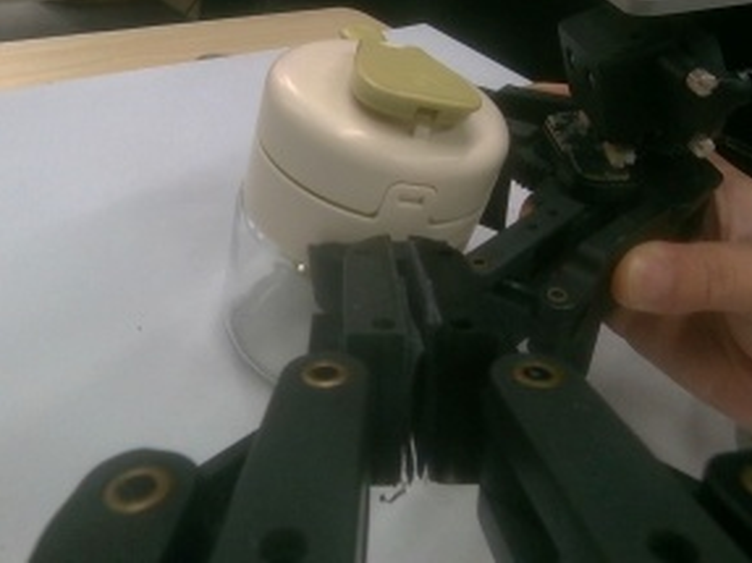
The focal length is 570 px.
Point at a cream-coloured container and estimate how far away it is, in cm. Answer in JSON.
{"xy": [378, 134], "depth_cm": 15.2}
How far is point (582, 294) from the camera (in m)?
0.141
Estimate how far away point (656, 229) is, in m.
0.157
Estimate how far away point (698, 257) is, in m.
0.155
